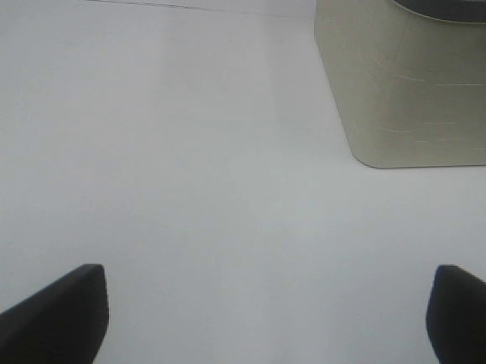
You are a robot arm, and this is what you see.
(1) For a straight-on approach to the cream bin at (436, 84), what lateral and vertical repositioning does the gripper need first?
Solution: Aligning the claw with the cream bin at (436, 84) in the end effector's frame takes 6.1 inches right and 0.9 inches up.
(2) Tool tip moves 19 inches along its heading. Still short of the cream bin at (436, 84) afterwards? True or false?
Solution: false
